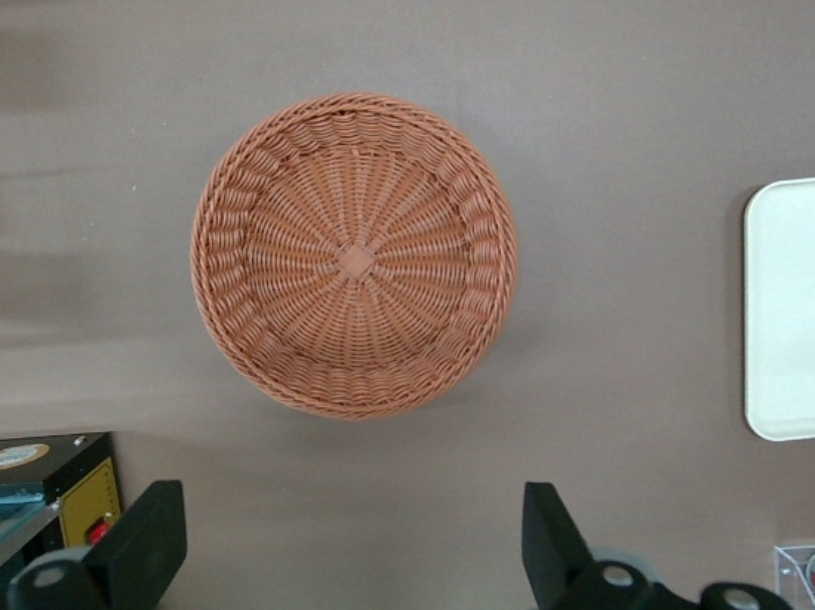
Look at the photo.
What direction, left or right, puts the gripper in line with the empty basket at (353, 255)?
Left

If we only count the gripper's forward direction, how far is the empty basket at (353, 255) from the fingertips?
16 in

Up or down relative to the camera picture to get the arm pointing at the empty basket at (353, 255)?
Up

